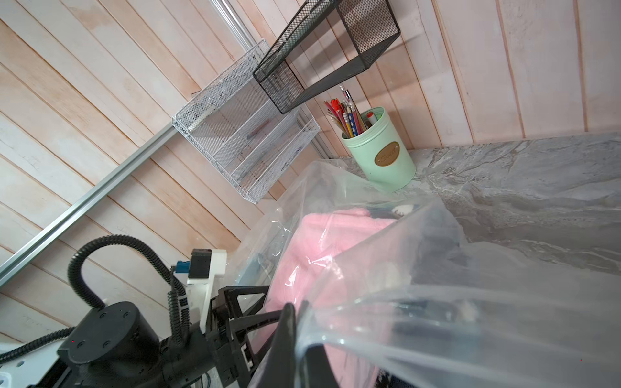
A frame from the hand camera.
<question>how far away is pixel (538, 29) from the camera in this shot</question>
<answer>Around 30.6 centimeters</answer>
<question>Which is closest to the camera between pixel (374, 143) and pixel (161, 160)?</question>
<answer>Pixel (374, 143)</answer>
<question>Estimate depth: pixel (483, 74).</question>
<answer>Around 38.2 centimeters</answer>
